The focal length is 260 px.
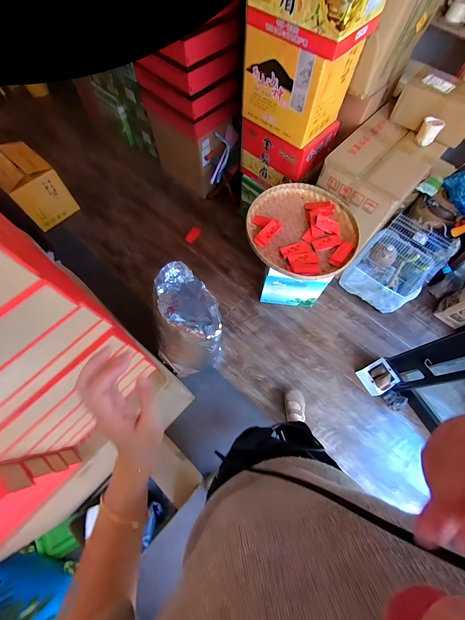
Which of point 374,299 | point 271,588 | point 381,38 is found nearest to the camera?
point 271,588

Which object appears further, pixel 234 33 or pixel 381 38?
pixel 234 33

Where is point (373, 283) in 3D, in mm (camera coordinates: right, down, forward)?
(779, -148, 1429)

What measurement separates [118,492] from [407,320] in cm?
172.0

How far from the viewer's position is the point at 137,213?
179.1 cm

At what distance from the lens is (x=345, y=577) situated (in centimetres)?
19.3

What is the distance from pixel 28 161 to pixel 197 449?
191.2cm

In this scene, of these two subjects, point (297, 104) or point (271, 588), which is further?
point (297, 104)

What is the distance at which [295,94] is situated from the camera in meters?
1.06

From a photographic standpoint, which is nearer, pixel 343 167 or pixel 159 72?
pixel 343 167

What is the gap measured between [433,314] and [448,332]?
0.13m

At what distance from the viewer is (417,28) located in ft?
3.70

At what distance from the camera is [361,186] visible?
115.3 cm

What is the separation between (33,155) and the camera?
5.145ft

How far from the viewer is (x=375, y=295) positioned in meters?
1.45

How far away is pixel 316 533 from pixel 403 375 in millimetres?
1337

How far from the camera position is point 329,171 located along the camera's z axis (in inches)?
46.54

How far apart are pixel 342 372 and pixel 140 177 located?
6.563ft

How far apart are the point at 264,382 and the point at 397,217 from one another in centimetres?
110.2

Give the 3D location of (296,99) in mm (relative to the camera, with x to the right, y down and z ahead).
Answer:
(264, -869, 1066)

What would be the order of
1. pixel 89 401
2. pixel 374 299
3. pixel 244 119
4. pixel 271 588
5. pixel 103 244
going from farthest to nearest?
pixel 103 244 → pixel 374 299 → pixel 244 119 → pixel 89 401 → pixel 271 588

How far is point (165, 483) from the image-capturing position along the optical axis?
1.01 m

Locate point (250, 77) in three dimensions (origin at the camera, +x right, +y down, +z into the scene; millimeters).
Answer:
(81, -1032, 1148)
